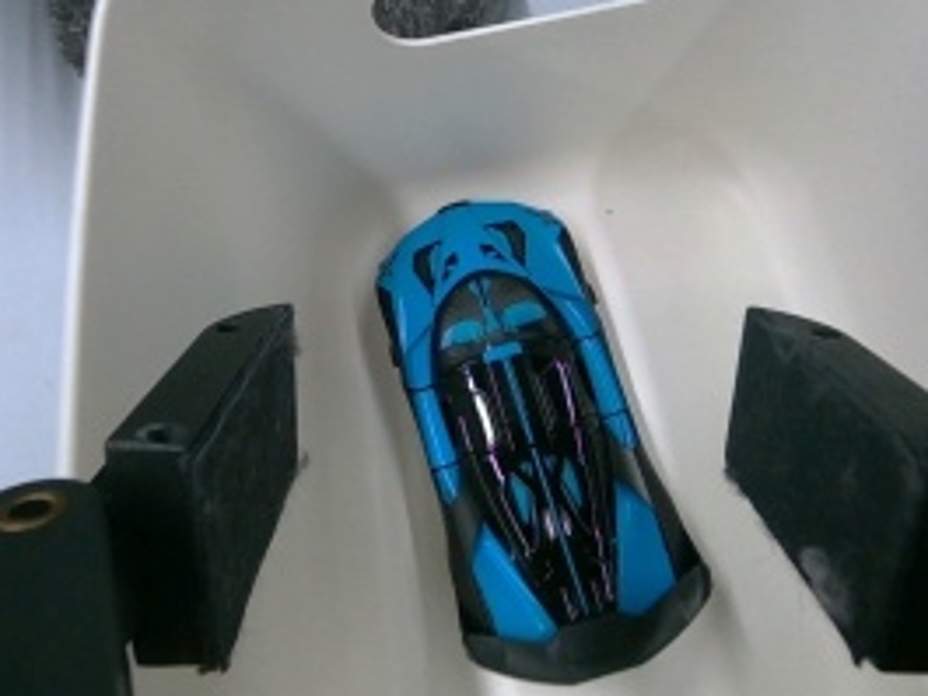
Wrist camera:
Prompt: How wide does the hand have to open to take the car seen at 523,407? (Unit: centimetres) Round it. Tell me briefly.
Response: 6 centimeters, roughly.

Prompt: What is the maximum extent of the car seen at 523,407? (Unit: centimetres) Round it. Tell me briefly.
Response: About 15 centimeters.

Prompt: How far into the scene is the car seen at 523,407, counting from the camera? (Unit: centimetres) Round it. Tell me briefly.
Response: Roughly 22 centimeters from the viewpoint.

